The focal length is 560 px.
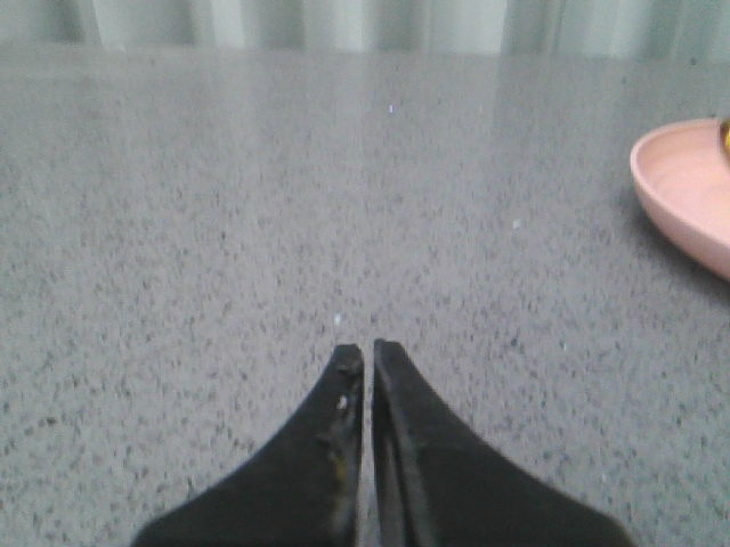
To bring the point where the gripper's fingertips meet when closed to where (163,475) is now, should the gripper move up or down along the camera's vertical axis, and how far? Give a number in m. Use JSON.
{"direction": "down", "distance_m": 0.033}

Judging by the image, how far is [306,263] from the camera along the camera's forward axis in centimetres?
26.4

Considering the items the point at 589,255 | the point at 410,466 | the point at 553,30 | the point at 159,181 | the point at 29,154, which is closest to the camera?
the point at 410,466

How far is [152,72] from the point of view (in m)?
0.571

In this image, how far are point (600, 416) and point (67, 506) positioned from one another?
0.163 metres

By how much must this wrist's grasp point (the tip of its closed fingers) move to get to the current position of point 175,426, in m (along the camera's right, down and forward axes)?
(-0.061, 0.023, 0.065)

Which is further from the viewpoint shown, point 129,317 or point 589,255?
point 589,255

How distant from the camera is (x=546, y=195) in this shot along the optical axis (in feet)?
1.074

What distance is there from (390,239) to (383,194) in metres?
0.055

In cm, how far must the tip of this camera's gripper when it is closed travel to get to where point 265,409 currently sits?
8.2

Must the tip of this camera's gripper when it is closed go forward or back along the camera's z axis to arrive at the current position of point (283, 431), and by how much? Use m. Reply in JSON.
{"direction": "back", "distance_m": 0.038}

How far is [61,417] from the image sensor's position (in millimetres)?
185

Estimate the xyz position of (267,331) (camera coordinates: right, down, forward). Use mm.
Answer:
(-39, 32, 222)

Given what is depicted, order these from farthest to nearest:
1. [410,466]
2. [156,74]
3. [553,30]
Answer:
[553,30]
[156,74]
[410,466]

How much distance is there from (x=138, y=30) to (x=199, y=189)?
44.9 cm

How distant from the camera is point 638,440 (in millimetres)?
178

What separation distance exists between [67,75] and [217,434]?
50.6cm

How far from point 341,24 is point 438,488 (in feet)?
2.195

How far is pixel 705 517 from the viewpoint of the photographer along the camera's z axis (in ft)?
0.510

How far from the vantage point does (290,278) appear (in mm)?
254

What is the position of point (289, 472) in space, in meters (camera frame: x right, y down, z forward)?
(-0.009, 0.026, 0.066)

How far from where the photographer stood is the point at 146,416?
18.5 cm

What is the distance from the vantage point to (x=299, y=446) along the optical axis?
7.3 cm

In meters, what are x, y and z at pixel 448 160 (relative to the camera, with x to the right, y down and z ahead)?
(0.055, -0.061, 0.376)

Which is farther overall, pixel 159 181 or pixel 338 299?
pixel 159 181

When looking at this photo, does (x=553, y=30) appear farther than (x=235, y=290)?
Yes

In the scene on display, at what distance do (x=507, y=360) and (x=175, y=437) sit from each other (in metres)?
0.118
